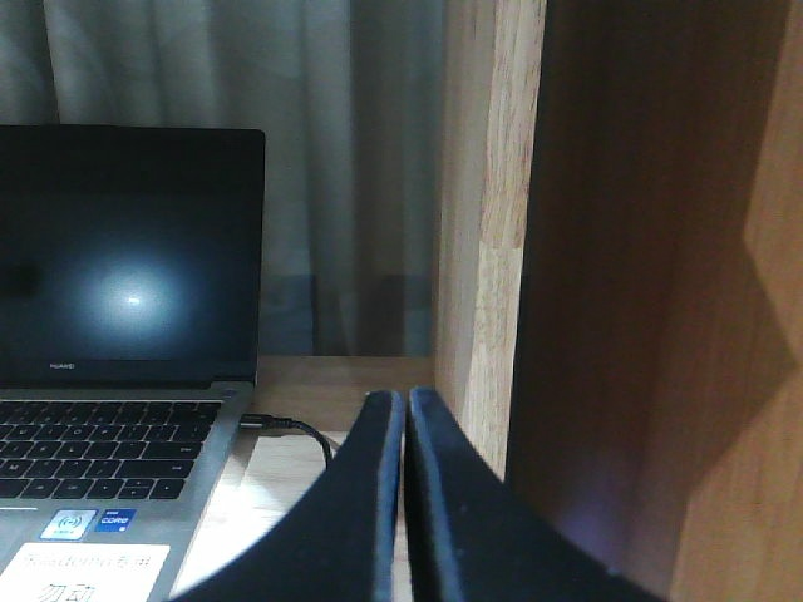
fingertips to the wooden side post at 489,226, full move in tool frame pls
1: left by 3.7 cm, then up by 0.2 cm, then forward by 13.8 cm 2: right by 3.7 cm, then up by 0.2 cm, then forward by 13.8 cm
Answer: 2: right by 3.7 cm, then up by 0.2 cm, then forward by 13.8 cm
